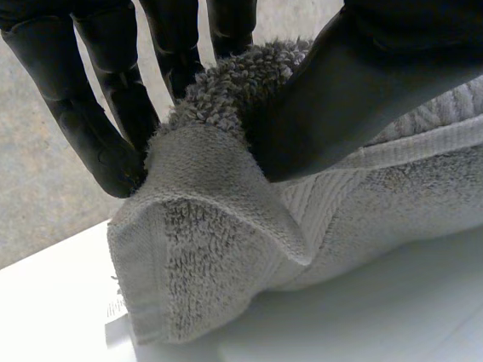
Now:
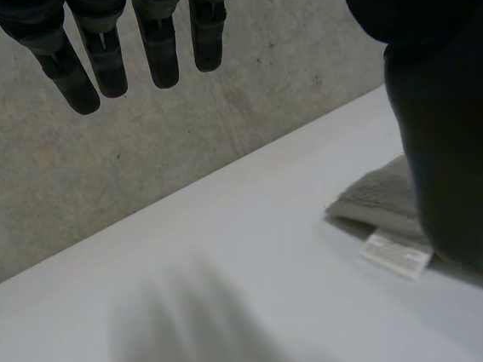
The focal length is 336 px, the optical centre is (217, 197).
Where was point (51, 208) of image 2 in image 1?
[36, 209]
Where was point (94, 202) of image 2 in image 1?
[77, 205]
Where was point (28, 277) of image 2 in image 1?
[12, 272]
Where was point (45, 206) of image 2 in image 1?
[30, 207]
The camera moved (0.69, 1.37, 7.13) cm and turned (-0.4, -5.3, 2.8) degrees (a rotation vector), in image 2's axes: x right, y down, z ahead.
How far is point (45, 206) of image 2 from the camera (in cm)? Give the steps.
In image 1: (30, 207)
Lens distortion: small
With the camera's turn undone = (30, 207) rotated by (0.4, 5.3, -2.8) degrees = (69, 212)
Parallax in x = 69 - 45 = 24 px
Pixels from centre = 69 - 217 = -148 px
Depth = (focal length * move right - pixels from centre * move ahead) / parallax = (336 * 0.69 - (-148) * 7.13) / 24 = (231.84 - (-1055.24)) / 24 = 1287.08 / 24 = 53.6 cm
